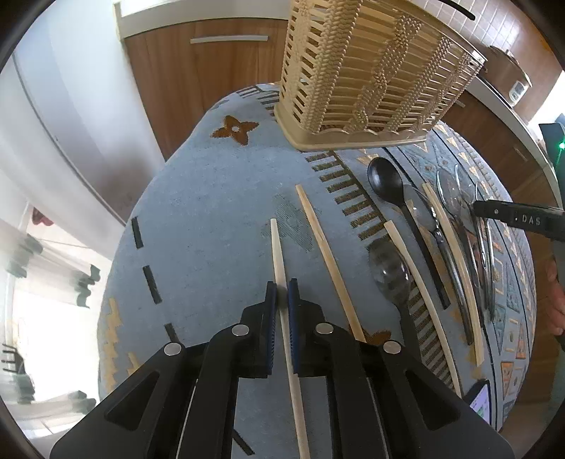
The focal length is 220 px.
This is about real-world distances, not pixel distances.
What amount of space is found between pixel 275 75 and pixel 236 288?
15.95 inches

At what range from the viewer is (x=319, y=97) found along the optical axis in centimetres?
12.3

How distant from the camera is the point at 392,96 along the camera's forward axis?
12.6 centimetres

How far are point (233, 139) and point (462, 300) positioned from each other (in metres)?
0.25

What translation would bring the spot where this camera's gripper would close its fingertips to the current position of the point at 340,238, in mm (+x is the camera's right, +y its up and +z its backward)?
(41, 32, -17)

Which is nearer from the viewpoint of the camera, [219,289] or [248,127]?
[219,289]

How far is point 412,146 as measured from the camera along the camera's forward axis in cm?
20.0

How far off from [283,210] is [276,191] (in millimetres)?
16

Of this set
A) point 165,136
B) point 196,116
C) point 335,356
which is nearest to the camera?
point 335,356

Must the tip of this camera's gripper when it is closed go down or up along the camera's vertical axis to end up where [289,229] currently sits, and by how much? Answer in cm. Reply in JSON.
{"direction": "up", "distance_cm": 3.8}

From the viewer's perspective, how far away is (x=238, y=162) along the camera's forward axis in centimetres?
16.1

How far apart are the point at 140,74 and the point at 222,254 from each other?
465mm

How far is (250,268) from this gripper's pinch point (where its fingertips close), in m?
0.02

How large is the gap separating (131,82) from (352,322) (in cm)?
55.0

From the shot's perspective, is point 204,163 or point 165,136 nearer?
point 204,163

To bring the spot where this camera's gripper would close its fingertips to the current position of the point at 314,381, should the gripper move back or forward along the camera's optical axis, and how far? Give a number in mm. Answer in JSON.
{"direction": "back", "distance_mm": 19}

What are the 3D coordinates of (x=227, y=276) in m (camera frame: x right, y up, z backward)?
(-0.034, -0.026, -0.129)

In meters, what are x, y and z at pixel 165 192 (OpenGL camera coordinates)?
(-0.088, 0.032, -0.145)

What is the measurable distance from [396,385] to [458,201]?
22.8 centimetres

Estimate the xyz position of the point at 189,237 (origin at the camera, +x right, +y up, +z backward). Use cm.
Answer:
(-6.1, -0.2, -13.5)

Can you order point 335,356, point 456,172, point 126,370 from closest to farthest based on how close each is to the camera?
point 335,356
point 126,370
point 456,172

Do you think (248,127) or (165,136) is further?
(165,136)

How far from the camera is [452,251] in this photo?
0.16 metres

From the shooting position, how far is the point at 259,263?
5.31 inches

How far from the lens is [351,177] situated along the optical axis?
0.17 meters

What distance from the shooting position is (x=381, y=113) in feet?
0.48

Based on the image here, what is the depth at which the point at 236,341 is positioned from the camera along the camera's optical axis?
69 mm
